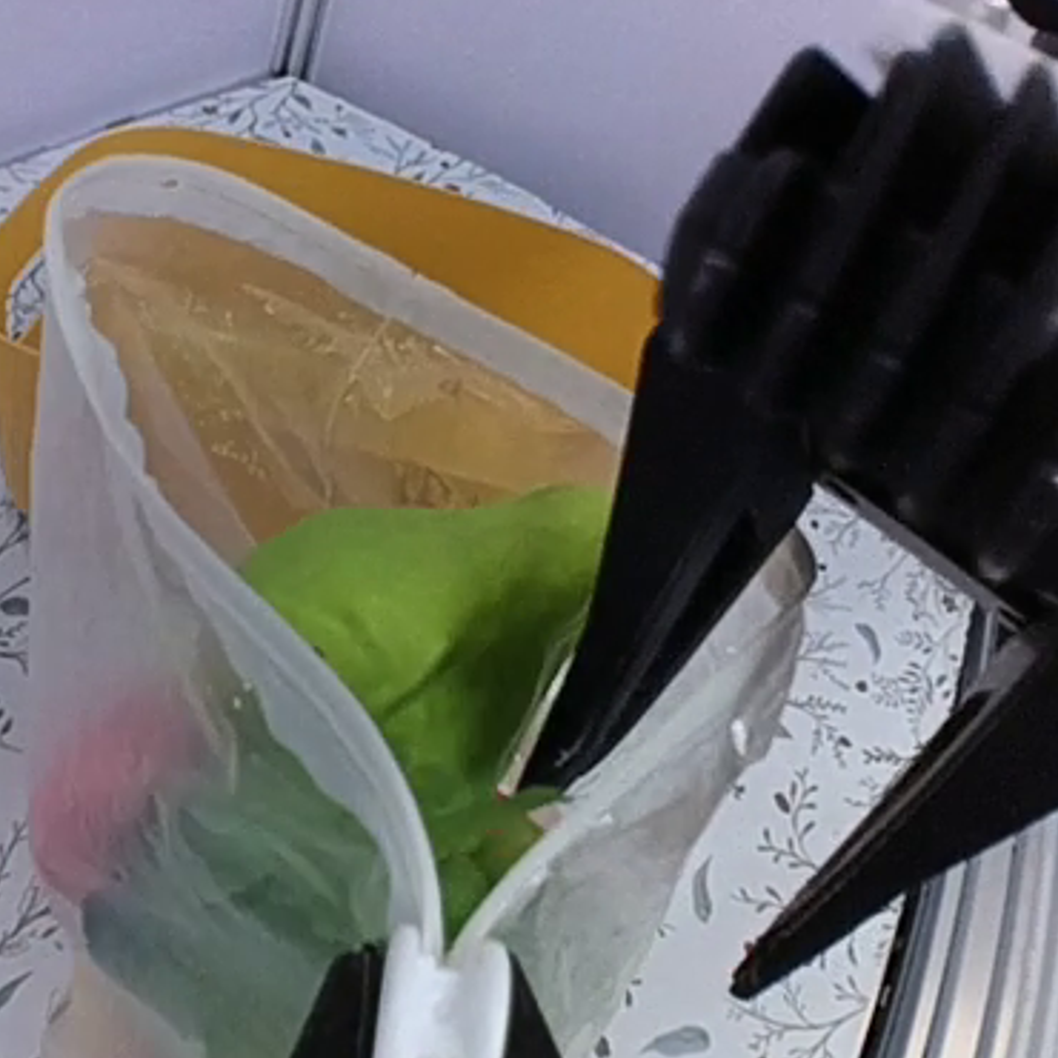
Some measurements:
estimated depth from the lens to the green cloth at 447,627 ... 160 millimeters
